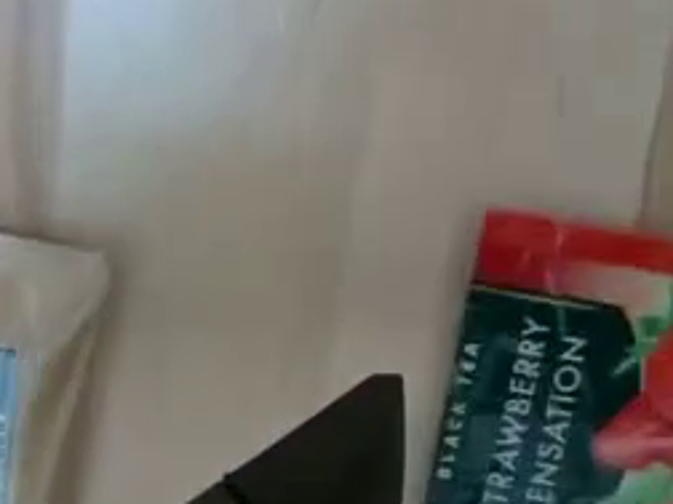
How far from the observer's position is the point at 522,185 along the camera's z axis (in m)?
0.125

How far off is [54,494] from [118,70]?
0.065 meters

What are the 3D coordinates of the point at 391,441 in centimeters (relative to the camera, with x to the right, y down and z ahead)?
(0.6, 2.1, 9.4)

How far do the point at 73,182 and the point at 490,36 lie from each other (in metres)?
0.062

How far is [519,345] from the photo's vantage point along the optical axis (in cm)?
12.8

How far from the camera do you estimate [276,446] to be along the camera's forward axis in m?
0.085

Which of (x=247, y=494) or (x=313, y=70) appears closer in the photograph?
(x=247, y=494)

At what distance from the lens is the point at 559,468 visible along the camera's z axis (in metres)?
0.132

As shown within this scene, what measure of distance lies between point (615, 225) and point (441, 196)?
0.087 feet

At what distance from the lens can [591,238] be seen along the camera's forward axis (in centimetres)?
12.5

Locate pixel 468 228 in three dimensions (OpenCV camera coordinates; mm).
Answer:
(20, -4, 127)

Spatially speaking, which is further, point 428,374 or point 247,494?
point 428,374

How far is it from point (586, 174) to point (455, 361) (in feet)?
0.112

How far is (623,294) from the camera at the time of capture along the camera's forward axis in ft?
0.414

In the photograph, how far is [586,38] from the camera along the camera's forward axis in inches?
4.70

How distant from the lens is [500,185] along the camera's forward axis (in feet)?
0.412
